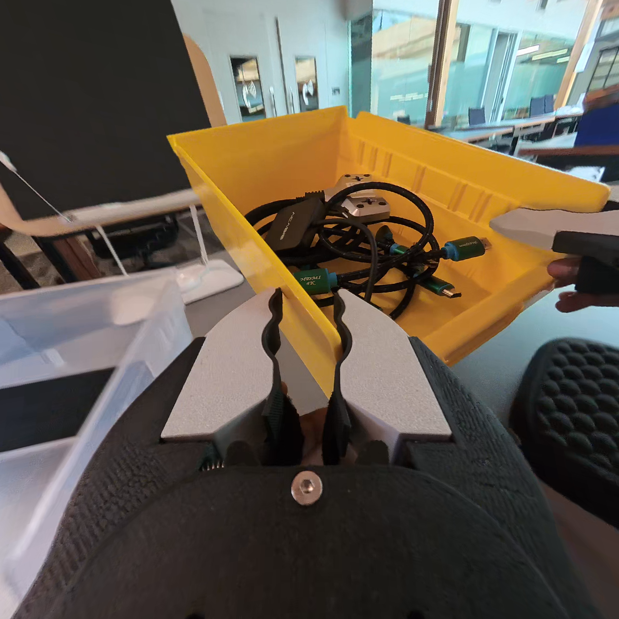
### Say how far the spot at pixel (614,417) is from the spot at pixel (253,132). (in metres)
0.407

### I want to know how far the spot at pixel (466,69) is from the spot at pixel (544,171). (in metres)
7.002

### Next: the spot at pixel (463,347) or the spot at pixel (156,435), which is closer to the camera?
spot at pixel (156,435)

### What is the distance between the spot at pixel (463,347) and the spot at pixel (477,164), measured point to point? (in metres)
0.165

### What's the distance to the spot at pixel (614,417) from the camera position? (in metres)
0.200

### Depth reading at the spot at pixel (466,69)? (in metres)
4.871

